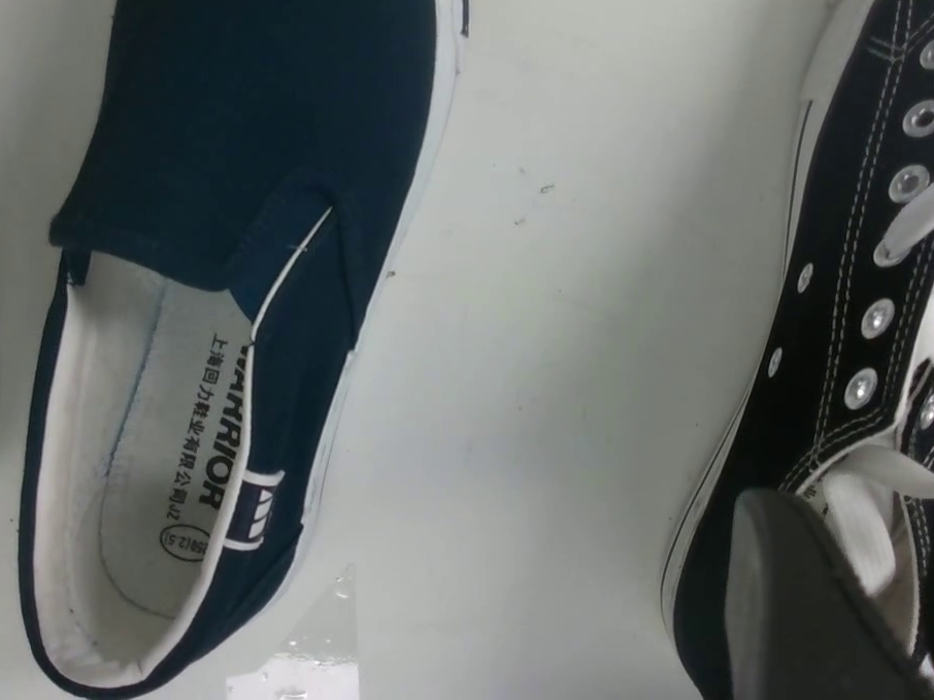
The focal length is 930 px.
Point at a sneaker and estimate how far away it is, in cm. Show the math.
Location: (282, 64)
Endpoints: (60, 268), (353, 351)
Span in pixels = √((353 − 60)² + (351 − 268)²) = 305 px
Physical span ≈ 8.1 cm
Distance from the camera = focal length × physical span / span in pixels = 930 × 8.1 / 305 = 24.7 cm
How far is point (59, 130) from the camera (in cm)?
29.7
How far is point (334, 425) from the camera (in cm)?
29.2
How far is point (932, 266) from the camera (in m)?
0.213
